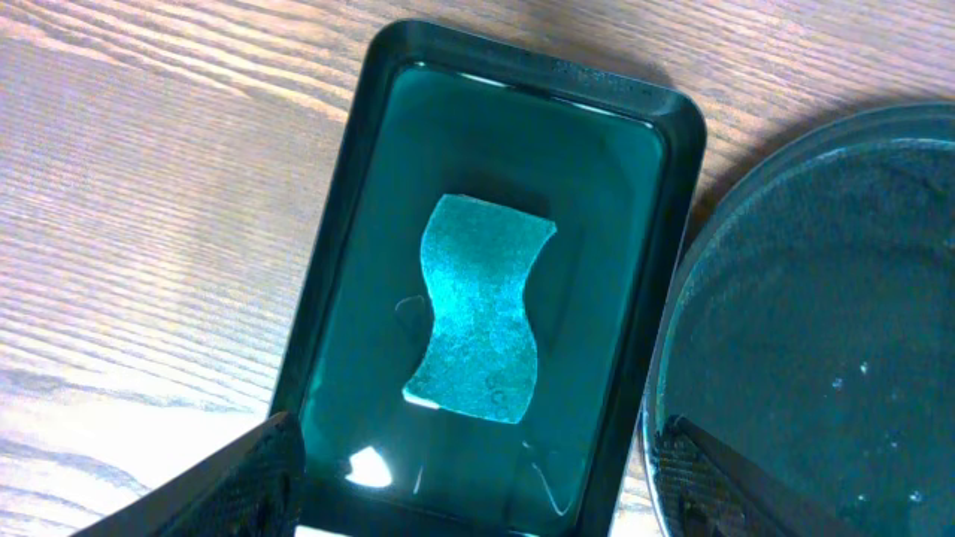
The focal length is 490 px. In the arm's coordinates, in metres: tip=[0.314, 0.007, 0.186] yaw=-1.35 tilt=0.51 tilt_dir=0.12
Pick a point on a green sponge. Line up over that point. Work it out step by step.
Green sponge: at (485, 239)
Where the gripper would land: (461, 347)
Offset right in the picture: about 0.012 m
Offset up in the picture: about 0.060 m
Picture right, in the arm's axes = (cos(yaw), sin(yaw)) = (cos(-1.35), sin(-1.35)) = (0.219, -0.976)
Picture up, in the arm's axes = (-sin(yaw), cos(yaw)) = (0.976, 0.219)
Move = offset right * picture right + offset up * picture up = 0.012 * (0.219, -0.976) + 0.060 * (0.976, 0.219) = (0.061, 0.001) m
Target = tip + move = (0.314, 0.007) + (0.061, 0.001) = (0.375, 0.008) m
Distance to move = sqrt(0.061^2 + 0.001^2) = 0.061 m
Lined up before the move (within 0.02 m)? 0.061 >= 0.02, so no
